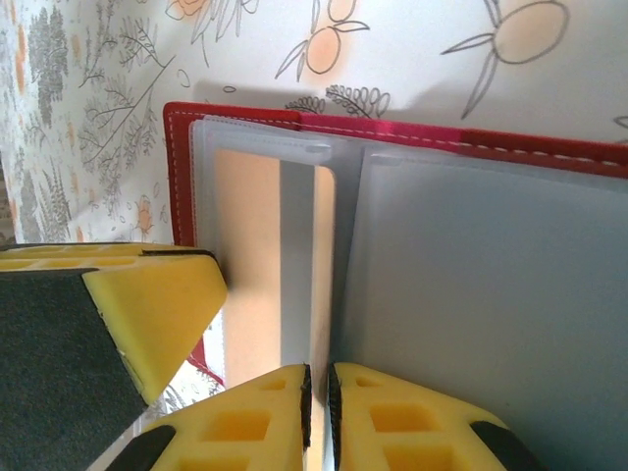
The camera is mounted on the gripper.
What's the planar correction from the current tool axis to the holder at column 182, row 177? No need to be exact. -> The in-plane displacement from the gripper axis to the holder at column 182, row 177 amounts to 5 centimeters left and 3 centimeters up.
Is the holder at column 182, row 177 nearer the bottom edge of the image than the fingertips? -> No.
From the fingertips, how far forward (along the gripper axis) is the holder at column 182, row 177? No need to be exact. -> I'd say 6 centimeters.
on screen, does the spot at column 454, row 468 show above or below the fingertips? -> The spot at column 454, row 468 appears below the fingertips in the shot.
